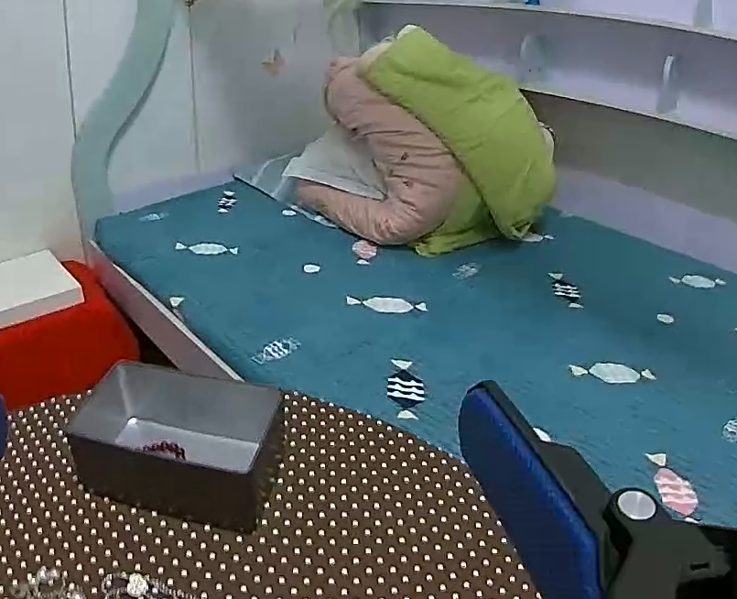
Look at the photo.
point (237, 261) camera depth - 1.37m
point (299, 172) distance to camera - 1.58m
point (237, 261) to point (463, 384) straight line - 0.66m
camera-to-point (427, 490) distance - 0.43m
